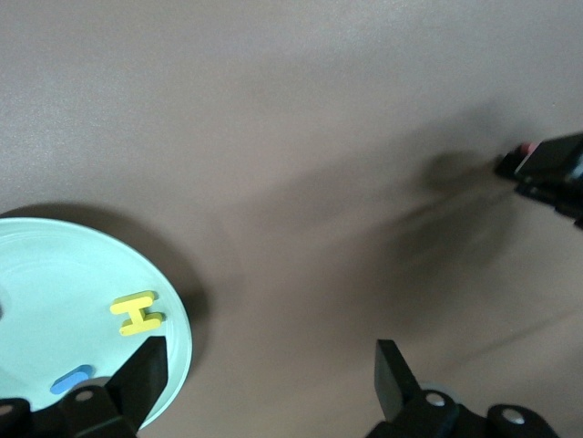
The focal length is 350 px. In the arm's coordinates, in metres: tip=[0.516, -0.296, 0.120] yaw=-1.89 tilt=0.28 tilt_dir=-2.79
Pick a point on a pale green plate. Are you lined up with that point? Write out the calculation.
Pale green plate: pixel (56, 274)
Going straight down, the gripper lands at: (253, 253)
Gap right in the image ≈ -0.145 m
Gap up in the image ≈ -0.002 m
Image right, in the arm's axes = (cos(yaw), sin(yaw)) = (cos(-1.89), sin(-1.89)) = (-0.314, -0.949)
Image up, in the arm's axes = (-sin(yaw), cos(yaw)) = (0.949, -0.314)
Move = gap right × image right + gap up × image up = -0.145 × (-0.314, -0.949) + (-0.002) × (0.949, -0.314) = (0.044, 0.138) m
New position = tip + move = (0.516, -0.296) + (0.044, 0.138) = (0.560, -0.158) m
Distance to move = √(0.044² + 0.138²) = 0.145 m
Lined up (within 0.02 m)? 0.145 ≥ 0.02, so no
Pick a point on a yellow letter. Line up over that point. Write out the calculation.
Yellow letter: pixel (137, 313)
Going straight down, the gripper lands at: (253, 253)
Gap right in the image ≈ -0.091 m
Gap up in the image ≈ -0.036 m
Image right, in the arm's axes = (cos(yaw), sin(yaw)) = (cos(-1.89), sin(-1.89)) = (-0.314, -0.949)
Image up, in the arm's axes = (-sin(yaw), cos(yaw)) = (0.949, -0.314)
Move = gap right × image right + gap up × image up = -0.091 × (-0.314, -0.949) + (-0.036) × (0.949, -0.314) = (-0.006, 0.098) m
New position = tip + move = (0.516, -0.296) + (-0.006, 0.098) = (0.510, -0.198) m
Distance to move = √((-0.006)² + 0.098²) = 0.098 m
Already lined up (within 0.02 m)? 0.098 ≥ 0.02, so no
